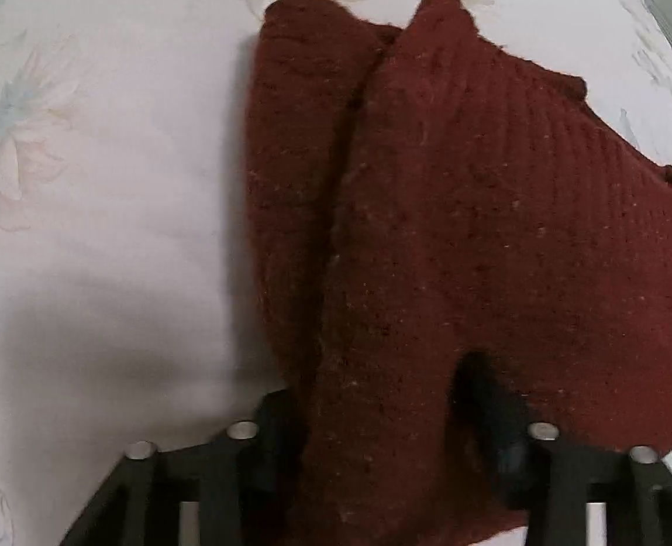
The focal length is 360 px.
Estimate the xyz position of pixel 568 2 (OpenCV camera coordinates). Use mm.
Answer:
(357, -448, 368)

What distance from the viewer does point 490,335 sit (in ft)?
0.36

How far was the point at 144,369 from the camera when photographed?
0.281ft

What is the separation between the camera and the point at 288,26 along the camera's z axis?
114 mm

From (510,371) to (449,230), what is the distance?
53mm

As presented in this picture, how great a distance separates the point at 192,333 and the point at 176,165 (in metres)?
0.05

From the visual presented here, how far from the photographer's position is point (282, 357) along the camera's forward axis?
94 millimetres

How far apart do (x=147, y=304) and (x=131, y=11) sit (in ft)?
0.42

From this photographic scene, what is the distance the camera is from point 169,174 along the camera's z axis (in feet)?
0.33

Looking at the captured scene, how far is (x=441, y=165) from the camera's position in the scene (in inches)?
4.54

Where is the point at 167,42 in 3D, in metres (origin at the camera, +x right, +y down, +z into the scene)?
(-0.071, -0.089, 0.110)

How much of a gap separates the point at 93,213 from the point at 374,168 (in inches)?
3.36

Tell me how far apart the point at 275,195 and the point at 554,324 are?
0.351 ft

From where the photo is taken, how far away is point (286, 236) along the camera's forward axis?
0.320ft

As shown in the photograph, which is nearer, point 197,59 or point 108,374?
point 108,374

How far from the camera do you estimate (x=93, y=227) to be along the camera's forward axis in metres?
0.09

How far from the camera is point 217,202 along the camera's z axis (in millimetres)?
105

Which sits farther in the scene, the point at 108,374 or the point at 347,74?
the point at 347,74

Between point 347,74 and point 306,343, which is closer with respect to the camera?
point 306,343

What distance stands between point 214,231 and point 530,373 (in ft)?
0.38

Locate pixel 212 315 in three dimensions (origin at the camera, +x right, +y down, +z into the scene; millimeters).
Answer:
(-35, 12, 97)
